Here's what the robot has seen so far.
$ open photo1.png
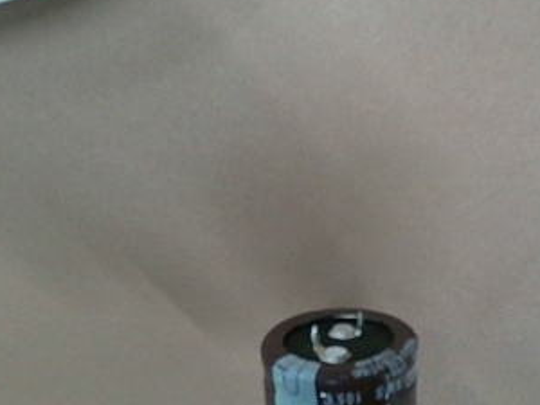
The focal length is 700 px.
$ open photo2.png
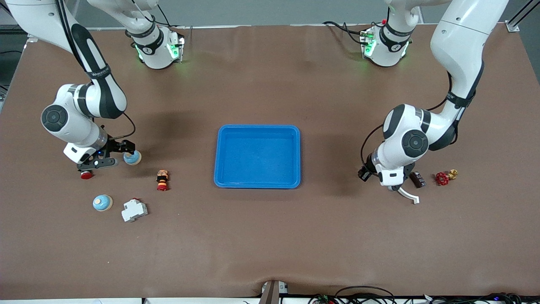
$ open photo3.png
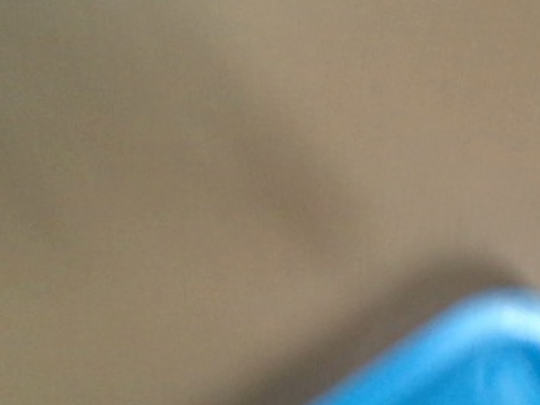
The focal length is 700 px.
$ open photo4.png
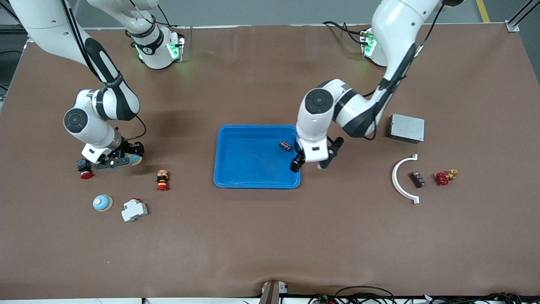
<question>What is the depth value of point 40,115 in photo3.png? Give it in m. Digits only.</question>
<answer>0.270</answer>
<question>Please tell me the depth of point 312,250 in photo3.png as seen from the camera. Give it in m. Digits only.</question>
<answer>0.265</answer>
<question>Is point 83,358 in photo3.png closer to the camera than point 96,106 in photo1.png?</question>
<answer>No</answer>
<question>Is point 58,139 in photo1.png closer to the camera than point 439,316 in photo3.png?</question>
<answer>Yes</answer>
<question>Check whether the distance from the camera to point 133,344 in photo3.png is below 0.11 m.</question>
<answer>No</answer>
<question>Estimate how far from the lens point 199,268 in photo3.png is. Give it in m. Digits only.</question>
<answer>0.270</answer>
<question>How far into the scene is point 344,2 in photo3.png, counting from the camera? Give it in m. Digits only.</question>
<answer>0.257</answer>
